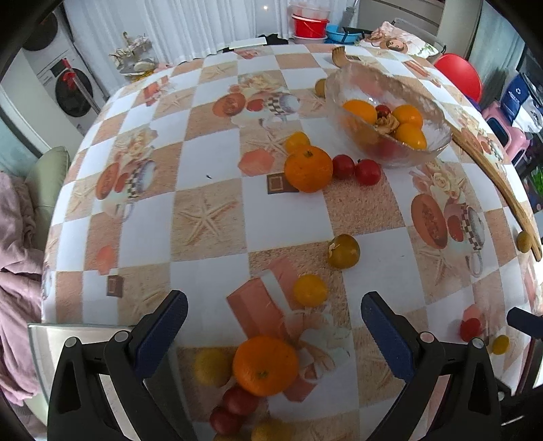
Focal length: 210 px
How wide is the yellow fruit from the gripper's point of view, in inches? Round it. Format: JSON Answer: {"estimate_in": 1}
Camera-to-yellow fruit range, in inches? Round it. Format: JSON Answer: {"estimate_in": 5}
If you measured straight from the yellow fruit near column 310, row 290 to the orange near column 265, row 365 with a ruler, what would you get, in inches? Round it. Format: JSON Answer: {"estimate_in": 2}
Guess how far the orange is from the lens. In inches, please. Round it. Format: JSON Answer: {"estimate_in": 4}
